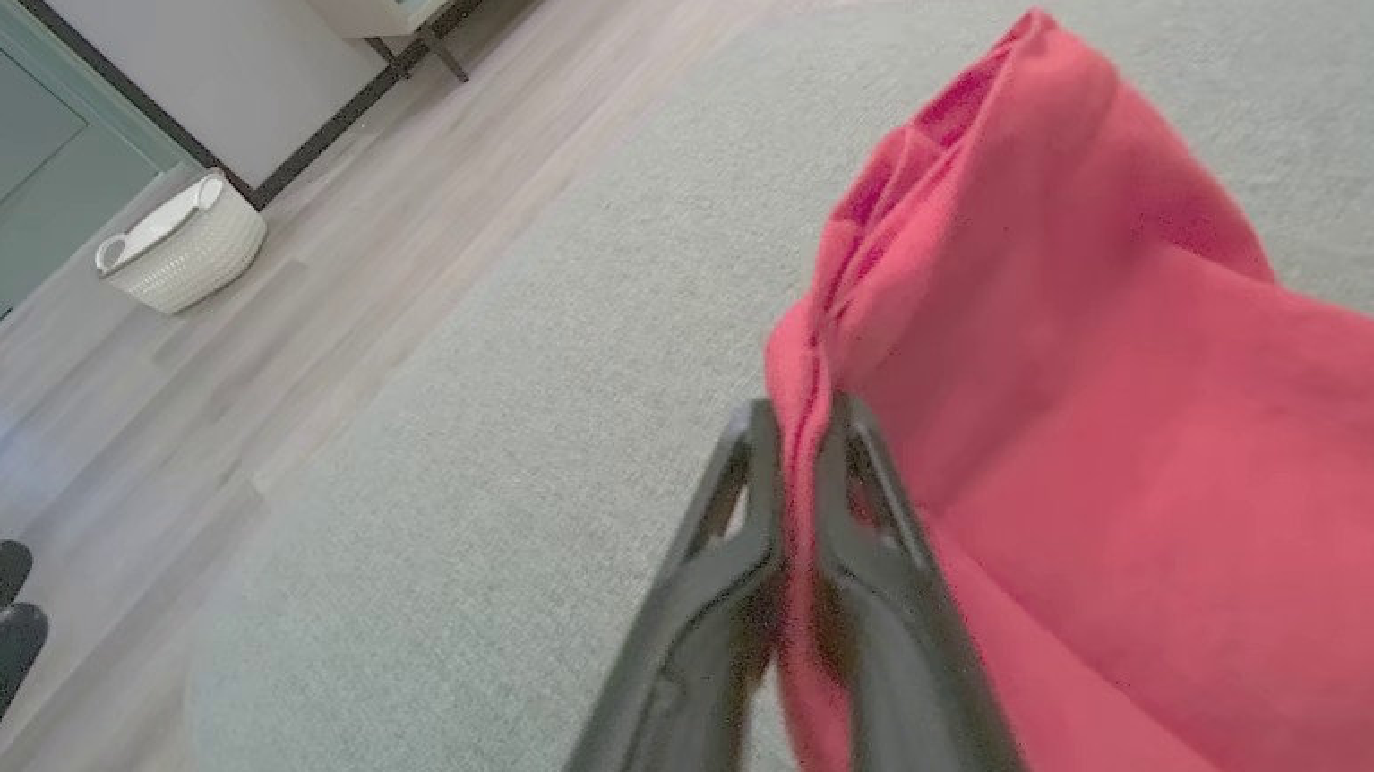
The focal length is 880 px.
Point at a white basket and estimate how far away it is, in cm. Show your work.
Pixel: (180, 248)
Opposite edges: (122, 291), (251, 206)
Span in the image = √((251 − 122)² + (291 − 206)²) = 154 px
Physical span ≈ 30.8 cm
Depth = focal length × physical span / span in the image = 880 × 30.8 / 154 = 176.0 cm
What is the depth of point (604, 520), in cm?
29.8
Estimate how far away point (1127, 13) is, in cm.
35.6
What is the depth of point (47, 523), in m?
1.520
